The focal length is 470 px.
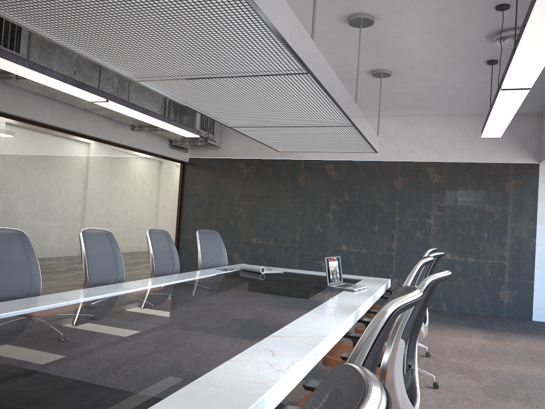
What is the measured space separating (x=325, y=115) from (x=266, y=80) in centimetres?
110

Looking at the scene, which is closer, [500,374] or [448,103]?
[500,374]

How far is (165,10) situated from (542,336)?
6465 mm

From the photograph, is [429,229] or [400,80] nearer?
[400,80]

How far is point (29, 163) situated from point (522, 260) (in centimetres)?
758

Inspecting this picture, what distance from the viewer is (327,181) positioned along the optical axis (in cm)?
887

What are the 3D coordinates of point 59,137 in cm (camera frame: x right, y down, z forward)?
(-303, -96, 673)

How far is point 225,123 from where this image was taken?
4909 millimetres

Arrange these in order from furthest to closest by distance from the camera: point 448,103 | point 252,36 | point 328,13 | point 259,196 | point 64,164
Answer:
1. point 259,196
2. point 448,103
3. point 64,164
4. point 328,13
5. point 252,36

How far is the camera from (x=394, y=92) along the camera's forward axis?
7.04 metres

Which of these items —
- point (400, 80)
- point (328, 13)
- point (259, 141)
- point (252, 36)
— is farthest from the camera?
point (400, 80)

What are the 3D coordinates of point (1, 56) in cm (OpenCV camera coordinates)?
(-213, -117, 371)

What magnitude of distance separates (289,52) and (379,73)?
3652mm

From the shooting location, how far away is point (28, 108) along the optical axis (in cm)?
606

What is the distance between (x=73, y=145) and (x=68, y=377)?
6.00 m

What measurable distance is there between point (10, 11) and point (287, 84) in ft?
5.73

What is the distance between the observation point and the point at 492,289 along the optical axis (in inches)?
308

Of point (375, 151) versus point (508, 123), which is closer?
point (508, 123)

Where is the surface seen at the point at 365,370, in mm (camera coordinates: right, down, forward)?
(115, 204, 580)

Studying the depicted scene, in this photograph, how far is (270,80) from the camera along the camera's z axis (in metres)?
3.32

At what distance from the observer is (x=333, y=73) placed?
357 centimetres

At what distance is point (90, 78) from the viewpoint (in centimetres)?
576

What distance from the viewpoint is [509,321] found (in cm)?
740
